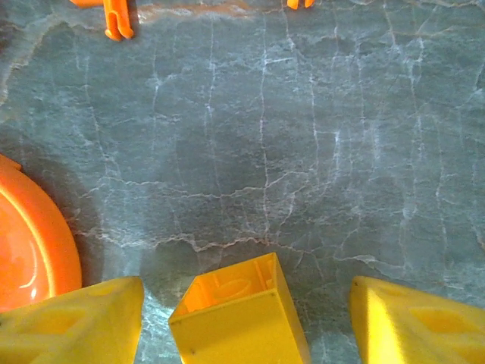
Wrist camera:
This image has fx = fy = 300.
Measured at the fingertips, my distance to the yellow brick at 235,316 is 1.5cm.
